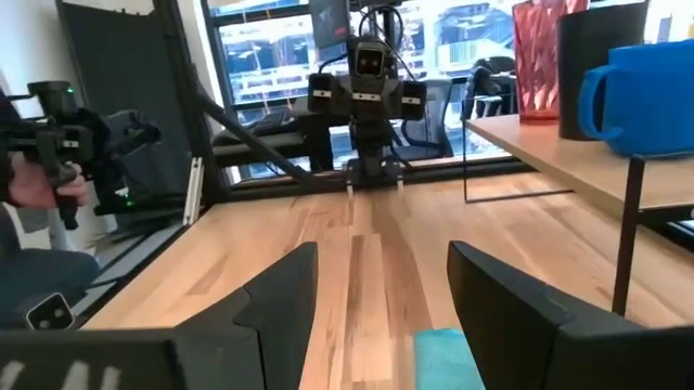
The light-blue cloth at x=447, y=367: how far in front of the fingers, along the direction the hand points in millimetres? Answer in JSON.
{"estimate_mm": 124}

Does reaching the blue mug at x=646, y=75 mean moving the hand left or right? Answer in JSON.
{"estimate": "right"}

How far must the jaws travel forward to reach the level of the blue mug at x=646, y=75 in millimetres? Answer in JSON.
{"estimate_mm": 195}

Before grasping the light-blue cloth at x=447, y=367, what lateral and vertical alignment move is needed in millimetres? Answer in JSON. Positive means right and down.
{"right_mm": 67, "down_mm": 178}

